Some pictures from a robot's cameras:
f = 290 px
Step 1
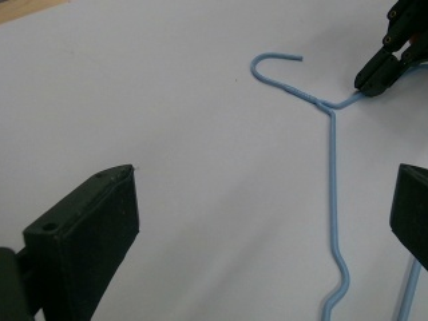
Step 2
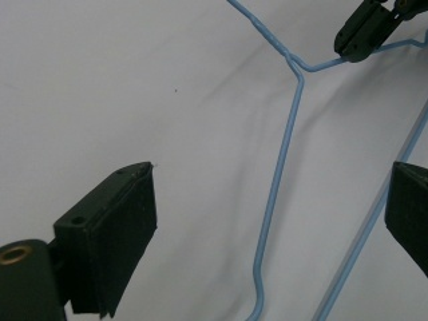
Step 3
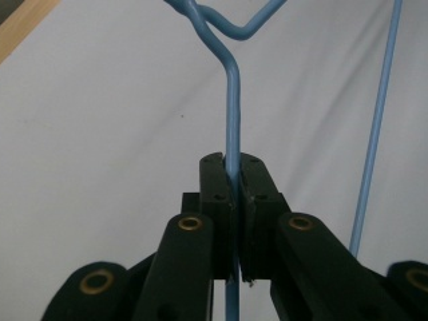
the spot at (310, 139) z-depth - 9.0 in
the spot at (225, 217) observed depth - 3.1 in
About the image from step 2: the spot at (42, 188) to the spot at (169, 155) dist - 3.5 in
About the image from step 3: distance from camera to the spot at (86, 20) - 12.9 in
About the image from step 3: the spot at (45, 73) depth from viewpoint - 12.1 in
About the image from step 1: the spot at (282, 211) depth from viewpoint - 7.8 in
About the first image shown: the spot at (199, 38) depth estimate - 12.7 in
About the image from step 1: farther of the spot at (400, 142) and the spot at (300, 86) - the spot at (300, 86)
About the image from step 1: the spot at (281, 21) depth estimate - 13.6 in
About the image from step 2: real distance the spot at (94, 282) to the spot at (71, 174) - 6.5 in
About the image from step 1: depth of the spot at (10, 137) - 9.4 in
